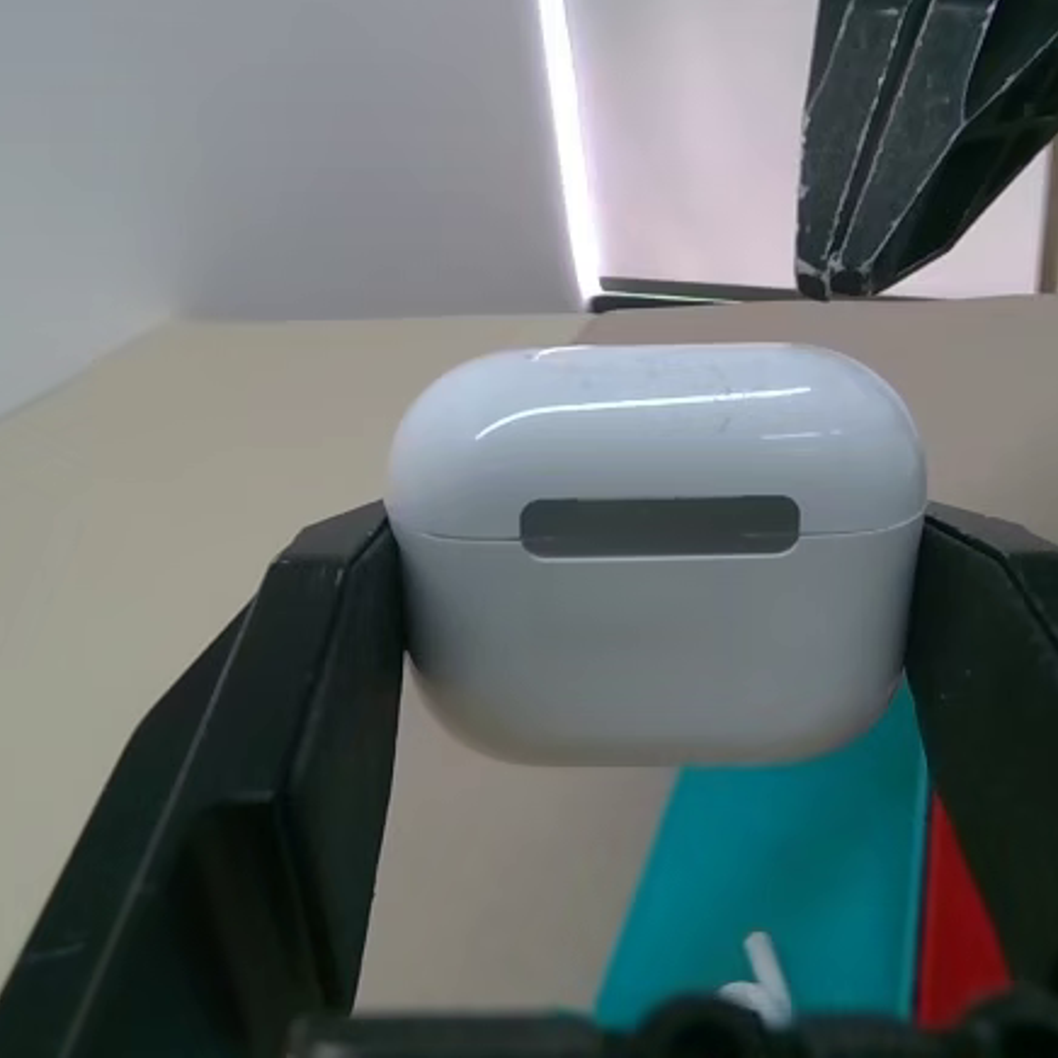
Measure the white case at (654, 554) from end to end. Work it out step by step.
Real size ≈ 4.5 cm
Endpoints: (404, 554), (913, 554)
Size in the image = 913 - 404 = 509 px
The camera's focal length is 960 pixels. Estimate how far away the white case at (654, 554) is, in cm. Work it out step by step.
Distance = focal length * real size / size in the image = 960 * 4.5 / 509 = 8.5 cm
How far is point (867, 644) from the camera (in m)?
0.09
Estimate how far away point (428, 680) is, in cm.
9.4
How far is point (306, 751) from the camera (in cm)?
6.4
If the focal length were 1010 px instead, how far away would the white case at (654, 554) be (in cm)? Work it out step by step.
Distance = focal length * real size / size in the image = 1010 * 4.5 / 509 = 8.9 cm
